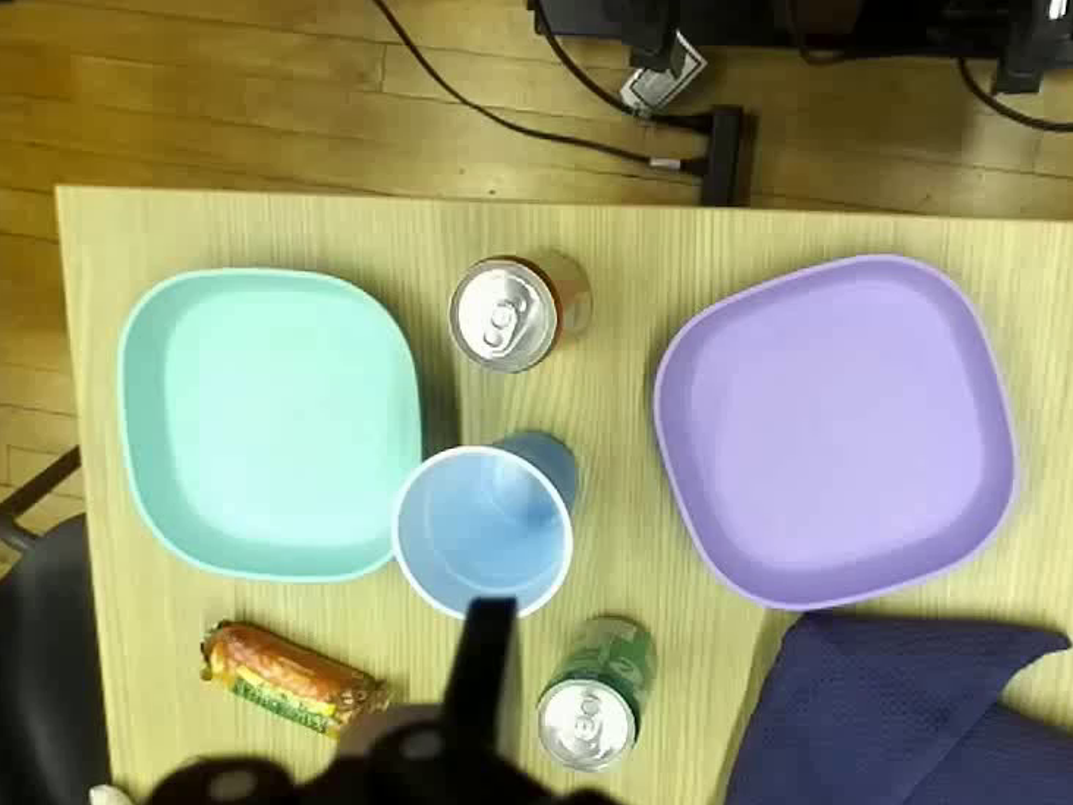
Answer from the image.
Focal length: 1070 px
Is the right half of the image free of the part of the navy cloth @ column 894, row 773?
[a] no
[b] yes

[a]

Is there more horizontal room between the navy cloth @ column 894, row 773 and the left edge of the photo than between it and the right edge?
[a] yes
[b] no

[a]

